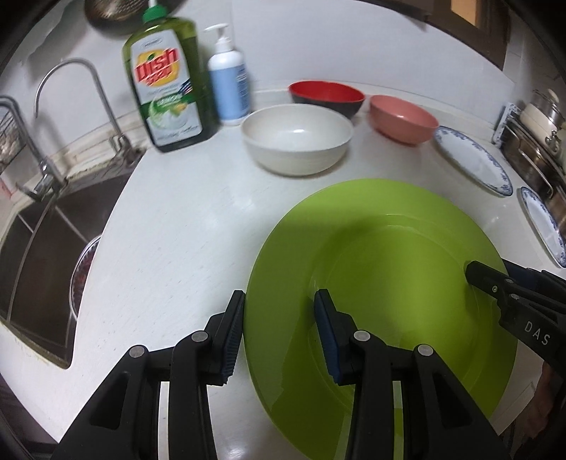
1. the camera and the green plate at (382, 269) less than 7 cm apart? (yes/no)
No.
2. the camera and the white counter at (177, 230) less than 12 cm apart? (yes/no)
No.
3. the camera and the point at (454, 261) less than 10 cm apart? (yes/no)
No.
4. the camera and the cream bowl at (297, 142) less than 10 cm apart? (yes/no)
No.
